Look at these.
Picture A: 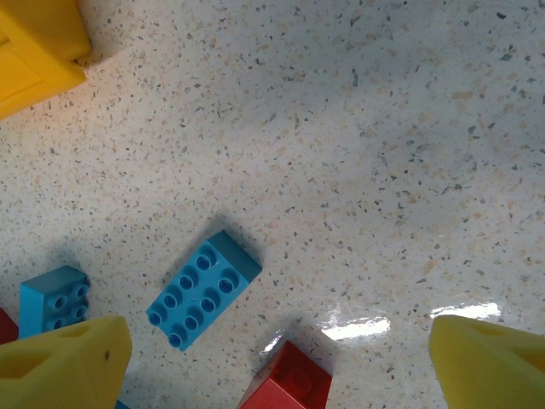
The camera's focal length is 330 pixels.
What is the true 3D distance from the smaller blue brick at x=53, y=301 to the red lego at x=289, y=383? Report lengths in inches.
5.9in
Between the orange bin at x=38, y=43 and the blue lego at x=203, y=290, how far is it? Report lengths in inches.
5.5in
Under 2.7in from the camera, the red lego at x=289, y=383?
no
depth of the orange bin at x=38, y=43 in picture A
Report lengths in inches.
5.9in
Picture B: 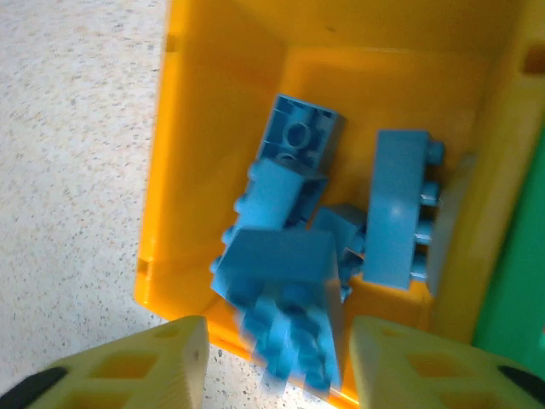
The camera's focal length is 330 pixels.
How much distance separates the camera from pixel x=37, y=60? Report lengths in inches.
11.5in
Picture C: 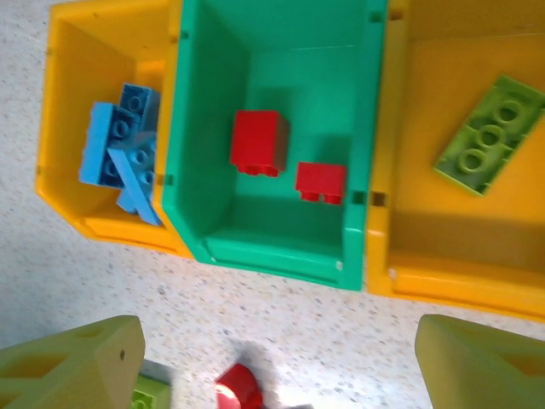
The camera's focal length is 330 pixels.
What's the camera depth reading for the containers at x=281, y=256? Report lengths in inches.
8.4in
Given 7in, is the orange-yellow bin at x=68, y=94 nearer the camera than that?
no
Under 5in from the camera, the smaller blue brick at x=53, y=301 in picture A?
no
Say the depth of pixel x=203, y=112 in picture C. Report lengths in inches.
8.6in
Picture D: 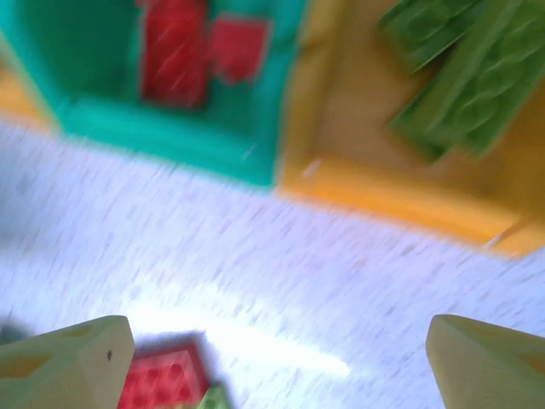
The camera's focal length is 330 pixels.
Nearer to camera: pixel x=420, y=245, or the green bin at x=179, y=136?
the green bin at x=179, y=136
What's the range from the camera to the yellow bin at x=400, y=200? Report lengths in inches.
5.9in
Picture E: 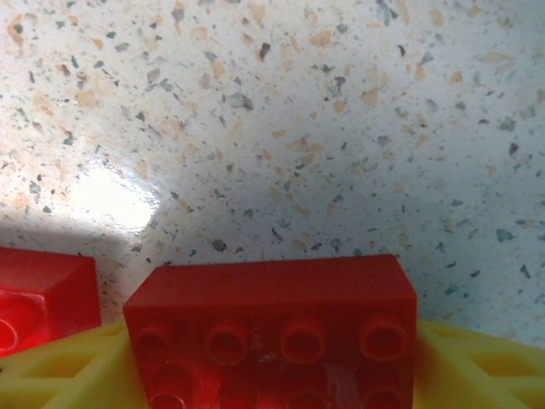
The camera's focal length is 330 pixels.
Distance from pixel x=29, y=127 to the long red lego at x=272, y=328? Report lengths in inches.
3.0in
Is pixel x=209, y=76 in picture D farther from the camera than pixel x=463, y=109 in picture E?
yes
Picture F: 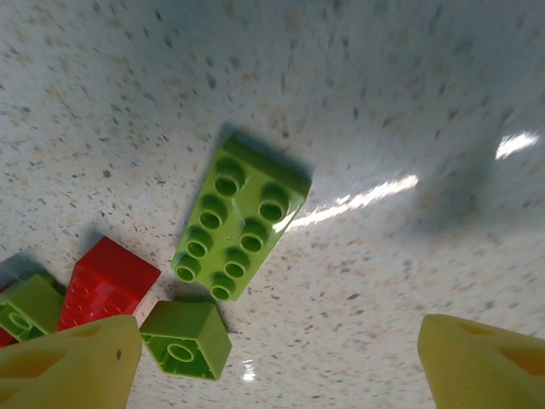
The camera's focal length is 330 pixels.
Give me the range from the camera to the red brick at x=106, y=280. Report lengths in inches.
5.6in
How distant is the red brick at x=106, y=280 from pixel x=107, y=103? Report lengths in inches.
2.9in
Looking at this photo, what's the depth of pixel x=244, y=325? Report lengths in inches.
6.5in
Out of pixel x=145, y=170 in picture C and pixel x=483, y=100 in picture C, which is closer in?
pixel x=483, y=100 in picture C
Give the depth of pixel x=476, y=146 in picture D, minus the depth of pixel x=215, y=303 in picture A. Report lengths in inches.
-0.9in
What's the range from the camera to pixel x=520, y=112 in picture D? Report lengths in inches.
6.7in
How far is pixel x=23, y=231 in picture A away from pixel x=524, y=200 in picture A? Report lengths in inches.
11.9in
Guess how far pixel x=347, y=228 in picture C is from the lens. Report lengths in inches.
6.4in
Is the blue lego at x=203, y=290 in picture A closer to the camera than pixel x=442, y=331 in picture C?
no
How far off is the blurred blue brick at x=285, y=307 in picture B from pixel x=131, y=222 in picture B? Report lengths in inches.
8.0in
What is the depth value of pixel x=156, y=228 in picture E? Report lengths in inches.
3.5in
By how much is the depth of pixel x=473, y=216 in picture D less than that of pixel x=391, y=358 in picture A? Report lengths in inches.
0.9in
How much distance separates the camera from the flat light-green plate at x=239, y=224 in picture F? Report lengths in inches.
4.6in
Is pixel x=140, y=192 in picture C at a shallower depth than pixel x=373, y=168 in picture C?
no
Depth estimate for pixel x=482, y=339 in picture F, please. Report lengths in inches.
2.9in
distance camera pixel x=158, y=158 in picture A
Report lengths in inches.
7.4in
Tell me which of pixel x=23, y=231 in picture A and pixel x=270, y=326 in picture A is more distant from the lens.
pixel x=23, y=231 in picture A
